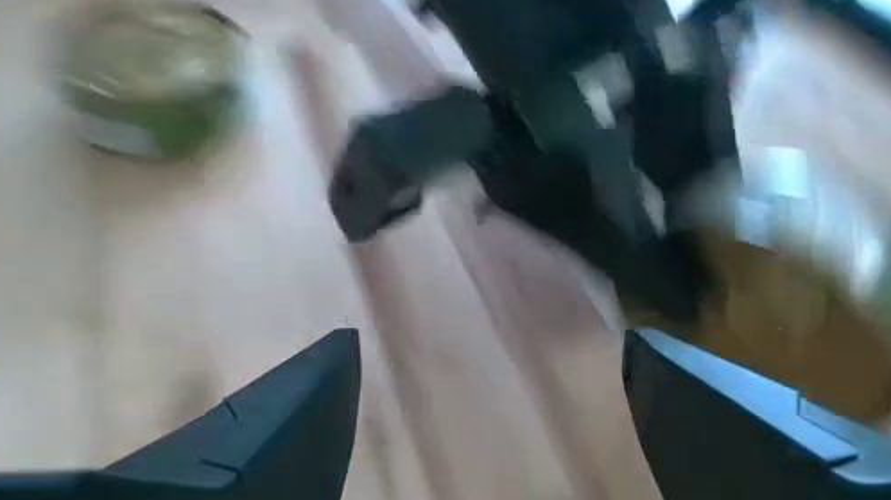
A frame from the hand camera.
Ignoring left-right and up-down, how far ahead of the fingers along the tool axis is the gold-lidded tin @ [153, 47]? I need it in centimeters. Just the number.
18.6
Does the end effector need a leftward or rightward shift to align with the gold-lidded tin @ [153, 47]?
left
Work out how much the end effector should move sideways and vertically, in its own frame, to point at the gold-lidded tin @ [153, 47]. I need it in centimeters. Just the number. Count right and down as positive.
(-14.5, -5.0)
